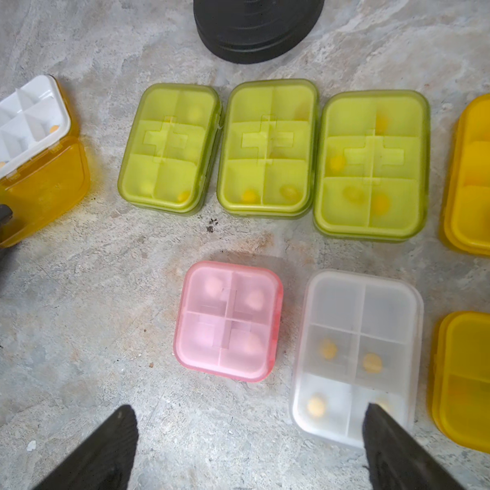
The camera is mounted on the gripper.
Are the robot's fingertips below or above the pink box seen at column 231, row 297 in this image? The robot's fingertips appear below the pink box seen at column 231, row 297 in the image.
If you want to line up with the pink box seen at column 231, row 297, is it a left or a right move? Left, no doubt.
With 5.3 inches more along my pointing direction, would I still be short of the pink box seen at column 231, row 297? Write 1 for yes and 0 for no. 0
